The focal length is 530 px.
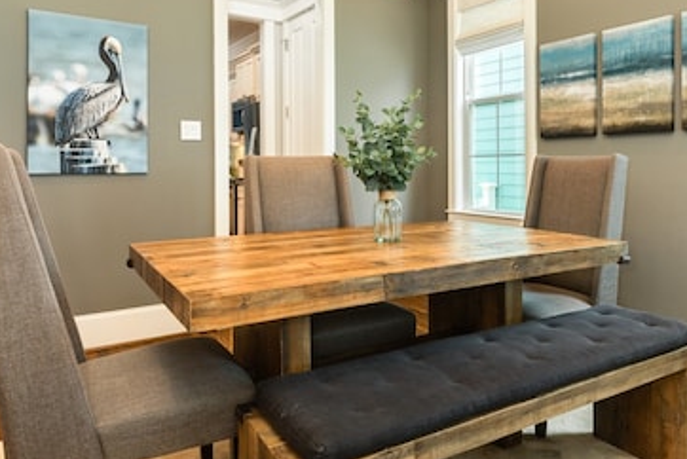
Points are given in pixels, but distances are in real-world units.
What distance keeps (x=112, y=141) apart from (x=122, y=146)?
6cm

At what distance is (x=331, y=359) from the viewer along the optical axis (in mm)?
1961

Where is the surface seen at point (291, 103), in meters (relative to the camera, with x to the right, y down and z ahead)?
(-0.44, -1.13, 4.64)

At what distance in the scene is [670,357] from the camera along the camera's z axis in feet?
5.37

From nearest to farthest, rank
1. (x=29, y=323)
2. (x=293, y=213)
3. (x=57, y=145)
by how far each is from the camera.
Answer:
1. (x=29, y=323)
2. (x=293, y=213)
3. (x=57, y=145)

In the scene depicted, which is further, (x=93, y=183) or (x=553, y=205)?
(x=93, y=183)

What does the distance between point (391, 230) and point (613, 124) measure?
68.8 inches

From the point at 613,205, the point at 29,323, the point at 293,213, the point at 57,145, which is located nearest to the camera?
the point at 29,323

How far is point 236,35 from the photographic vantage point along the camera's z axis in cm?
620

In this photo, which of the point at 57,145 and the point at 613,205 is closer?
the point at 613,205

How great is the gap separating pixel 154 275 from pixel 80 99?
2.07 m

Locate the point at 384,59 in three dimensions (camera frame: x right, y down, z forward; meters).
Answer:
(0.34, -1.37, 4.09)

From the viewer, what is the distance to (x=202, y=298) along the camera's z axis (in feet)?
3.93

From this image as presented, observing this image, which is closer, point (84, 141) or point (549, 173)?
point (549, 173)

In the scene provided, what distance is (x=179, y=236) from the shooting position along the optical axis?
138 inches

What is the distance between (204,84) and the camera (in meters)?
3.45

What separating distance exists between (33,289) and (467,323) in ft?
4.87

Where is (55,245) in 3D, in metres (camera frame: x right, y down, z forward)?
(-1.59, 0.07, 3.22)

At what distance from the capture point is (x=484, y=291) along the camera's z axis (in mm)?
2020

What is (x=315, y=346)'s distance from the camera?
1952 mm

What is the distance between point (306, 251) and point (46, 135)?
6.89 ft

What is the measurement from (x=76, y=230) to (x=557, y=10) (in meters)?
3.20

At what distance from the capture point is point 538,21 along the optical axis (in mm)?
3257
